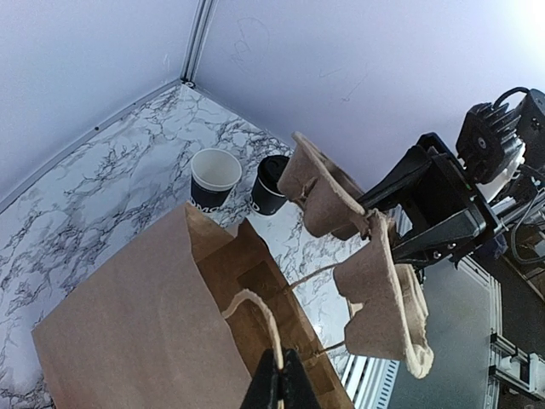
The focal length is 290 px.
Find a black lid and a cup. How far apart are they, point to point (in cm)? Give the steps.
Black lid: pixel (271, 168), depth ≈ 51.5 cm
Cup: pixel (216, 170), depth ≈ 53.1 cm
Difference across the image ≈ 10.3 cm
Depth difference = 53.1 − 51.5 = 1.6 cm
Total distance = √(difference across the image² + depth difference²) = √(10.3² + 1.6²) = 10.4 cm
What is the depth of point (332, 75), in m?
0.647
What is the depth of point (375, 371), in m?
0.493
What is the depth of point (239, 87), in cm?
77.6
